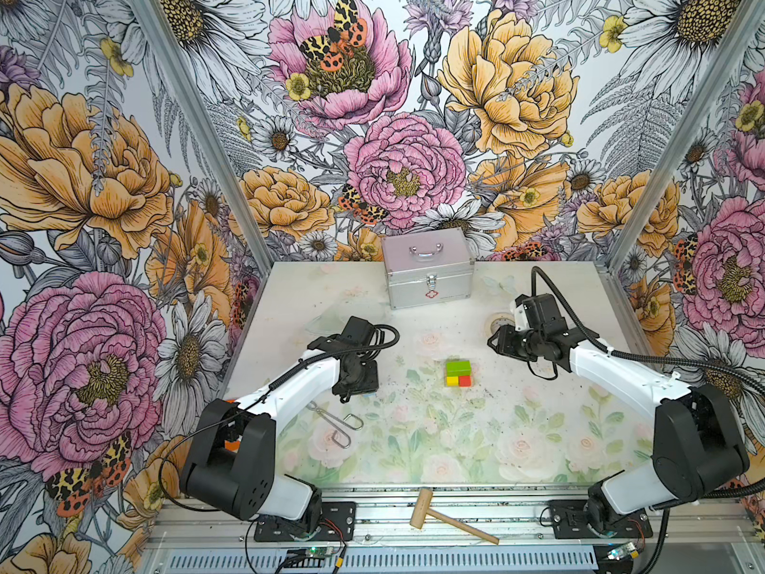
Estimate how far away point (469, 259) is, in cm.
102.6
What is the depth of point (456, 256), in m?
1.04
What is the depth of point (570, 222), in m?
1.15
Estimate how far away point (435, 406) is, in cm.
91.6
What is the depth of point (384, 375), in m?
0.97
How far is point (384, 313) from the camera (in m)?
1.10
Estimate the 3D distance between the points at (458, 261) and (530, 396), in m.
0.41
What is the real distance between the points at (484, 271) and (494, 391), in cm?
45.0
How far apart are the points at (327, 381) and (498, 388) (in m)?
0.51
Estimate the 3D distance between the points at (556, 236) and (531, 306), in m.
0.56
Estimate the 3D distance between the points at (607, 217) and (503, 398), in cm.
66.6
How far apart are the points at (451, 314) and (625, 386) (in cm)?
61.8
